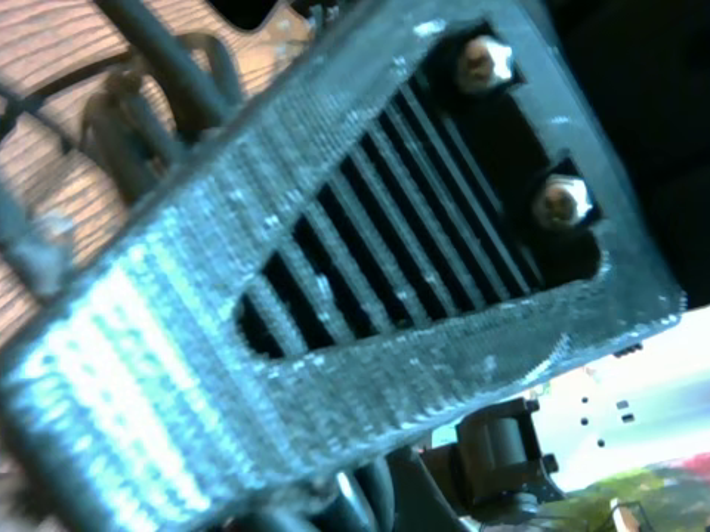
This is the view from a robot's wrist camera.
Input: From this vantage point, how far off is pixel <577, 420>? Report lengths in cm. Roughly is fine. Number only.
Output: 36
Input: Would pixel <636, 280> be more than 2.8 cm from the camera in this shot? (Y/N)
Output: Y
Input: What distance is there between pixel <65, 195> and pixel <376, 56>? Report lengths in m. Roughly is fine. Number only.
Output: 0.34
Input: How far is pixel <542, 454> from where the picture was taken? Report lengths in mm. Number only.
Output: 365
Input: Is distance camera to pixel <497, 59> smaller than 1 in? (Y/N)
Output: N
